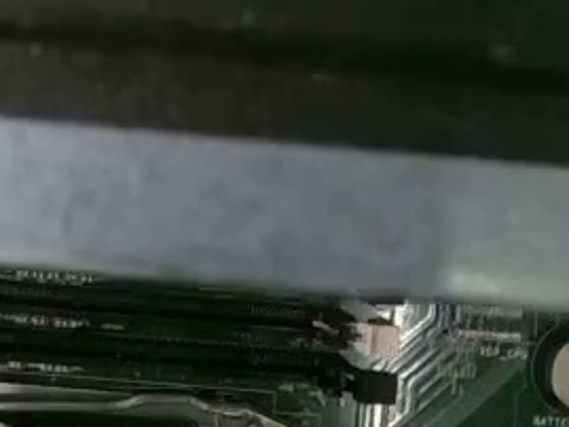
Is it the case that point 149,320 lies farther from the camera than point 318,242? Write 1 for yes and 0 for no. Answer: 1
Along the viewing direction, how far away is point 7,227 in metres? Answer: 0.036 m.
Where along the depth axis is point 47,362, counting from the camera in metres? Answer: 0.180 m.
What depth would a depth sensor at the camera report for point 286,184 in metres? Answer: 0.038 m.
Point 142,381 — depth in metres? Answer: 0.185 m.
Compute the depth of point 292,421 in camera coordinates. Report lengths in metres. Answer: 0.195 m.
